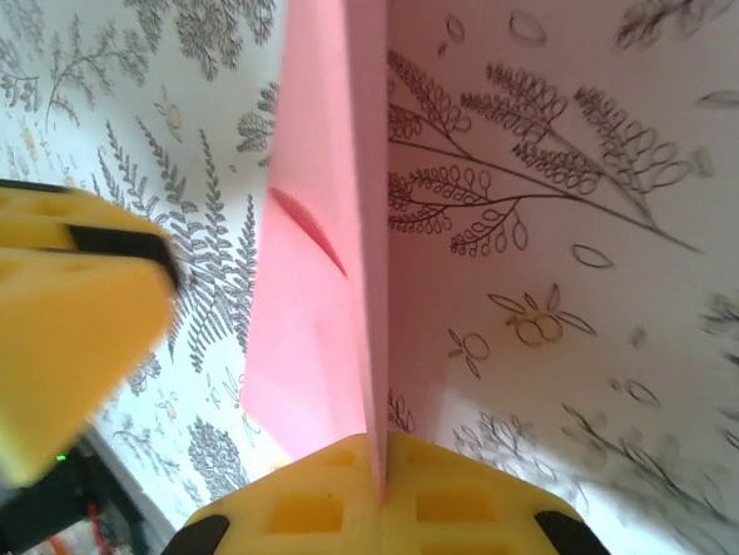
[INFO] depth to the sheet at pixel (315, 283): 126mm.
[INFO] depth to point (598, 323): 80mm.
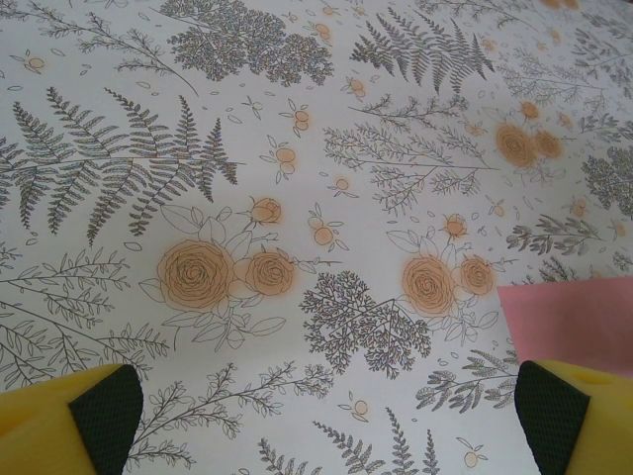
[INFO] depth to the sheet at pixel (570, 317): 285mm.
[INFO] depth to point (406, 140): 300mm.
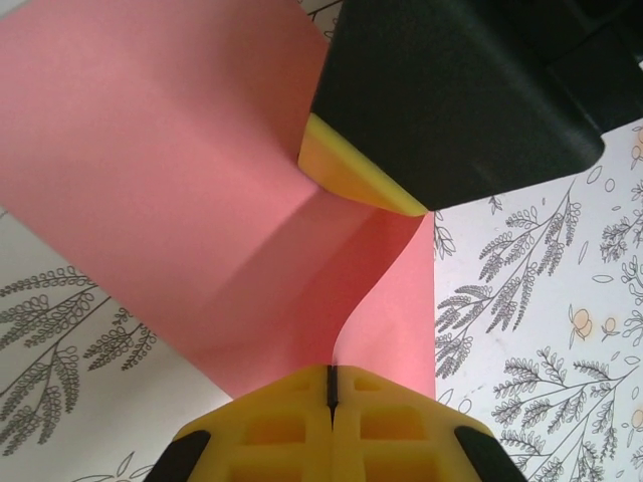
[INFO] depth to point (194, 298): 111mm.
[INFO] depth to point (96, 164): 100mm.
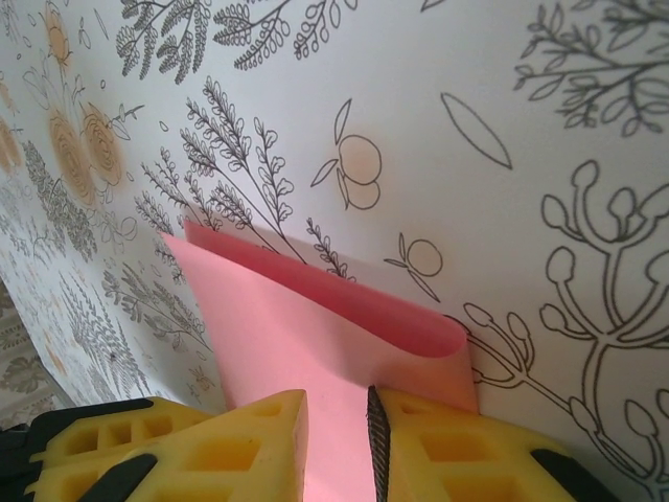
[INFO] depth to the sheet at pixel (293, 324): 104mm.
[INFO] depth to point (73, 289): 270mm.
